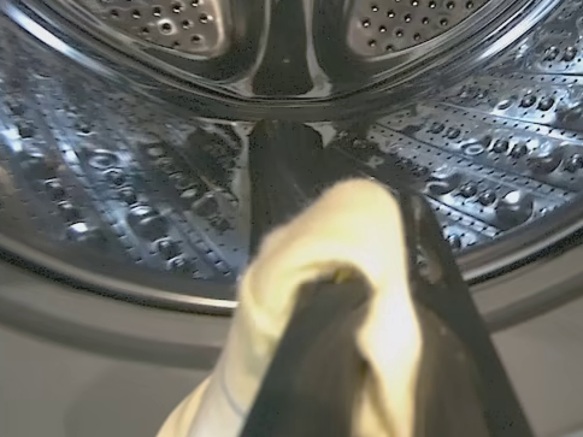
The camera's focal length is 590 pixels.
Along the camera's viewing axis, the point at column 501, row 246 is 10in out.
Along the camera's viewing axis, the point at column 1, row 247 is 10in out.
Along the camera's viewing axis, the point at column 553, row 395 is 8in out.
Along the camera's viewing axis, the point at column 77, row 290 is 10in out.
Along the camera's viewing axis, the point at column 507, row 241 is 10in out.
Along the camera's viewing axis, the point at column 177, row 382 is 10in out.
